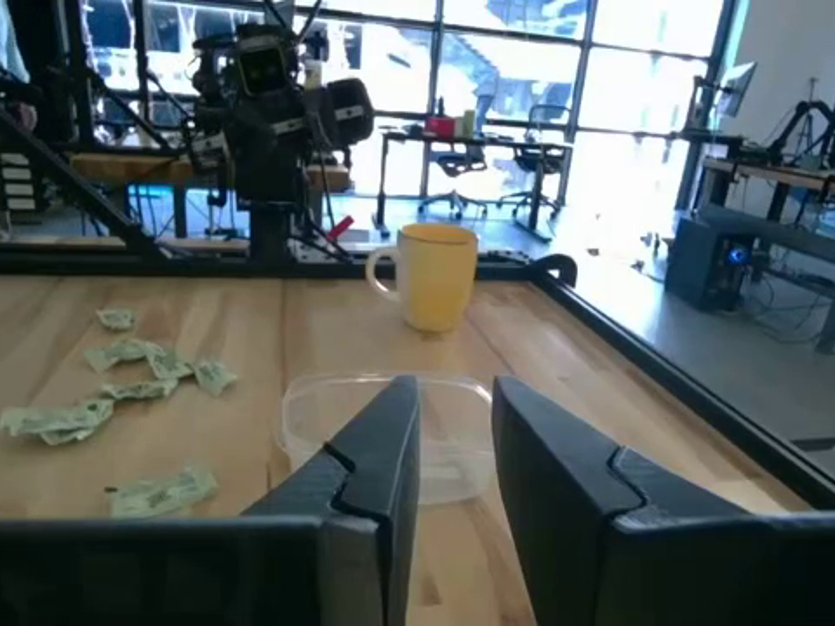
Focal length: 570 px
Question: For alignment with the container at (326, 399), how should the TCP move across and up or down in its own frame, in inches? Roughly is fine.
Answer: The gripper should go 3in to the left and 6in down.

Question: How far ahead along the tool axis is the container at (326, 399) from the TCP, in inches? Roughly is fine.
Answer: 10in in the pointing direction.

